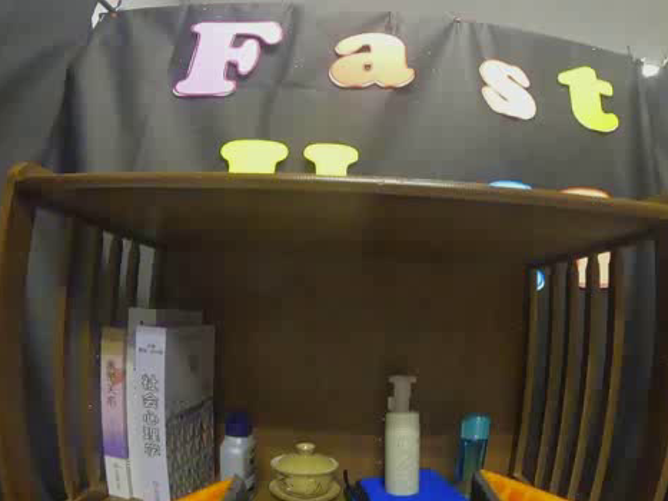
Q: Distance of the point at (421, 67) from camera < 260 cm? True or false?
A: True
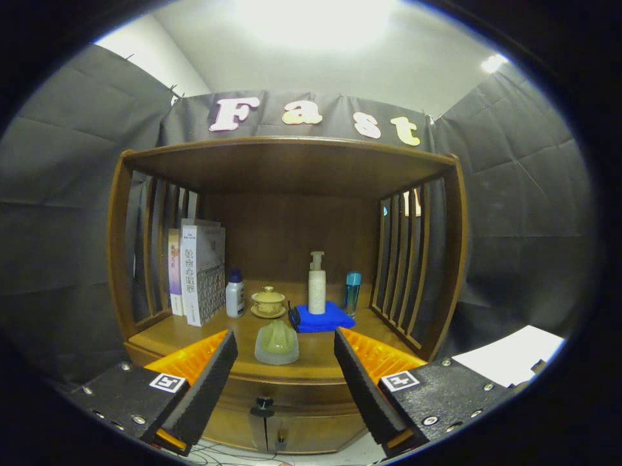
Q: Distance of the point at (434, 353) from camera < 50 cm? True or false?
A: True
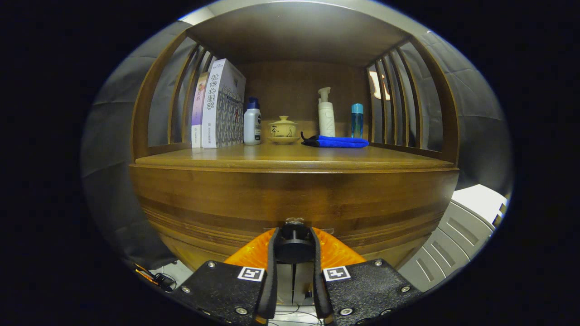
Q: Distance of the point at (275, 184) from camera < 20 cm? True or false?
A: True
